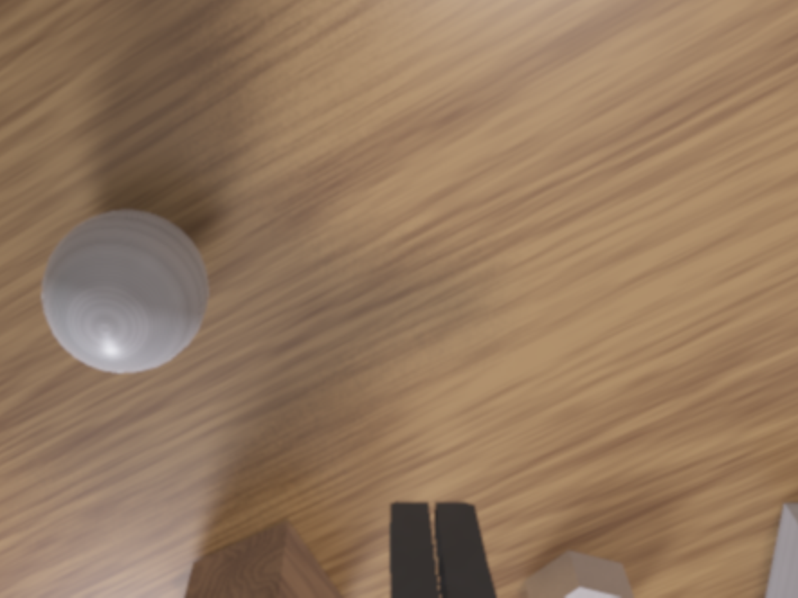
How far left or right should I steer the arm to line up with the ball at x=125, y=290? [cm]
left 6.6
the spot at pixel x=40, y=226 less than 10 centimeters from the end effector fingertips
nope
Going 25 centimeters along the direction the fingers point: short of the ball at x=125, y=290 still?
nope
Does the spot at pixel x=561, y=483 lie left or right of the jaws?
right
